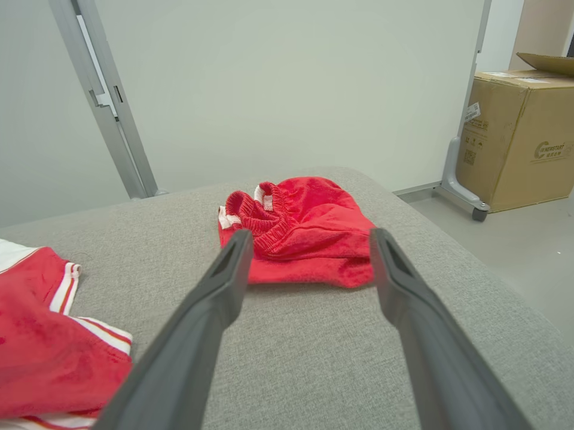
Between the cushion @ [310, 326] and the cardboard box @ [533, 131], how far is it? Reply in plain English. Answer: Somewhere around 96 cm.
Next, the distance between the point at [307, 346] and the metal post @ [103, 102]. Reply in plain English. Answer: They're about 63 cm apart.
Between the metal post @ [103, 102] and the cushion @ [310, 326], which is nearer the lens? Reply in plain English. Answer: It's the cushion.
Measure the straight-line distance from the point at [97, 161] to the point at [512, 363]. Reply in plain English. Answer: Straight line: 76 cm.
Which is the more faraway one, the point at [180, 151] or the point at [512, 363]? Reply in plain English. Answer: The point at [180, 151], by depth.
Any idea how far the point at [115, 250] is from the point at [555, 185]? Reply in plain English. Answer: It comes to 127 cm.
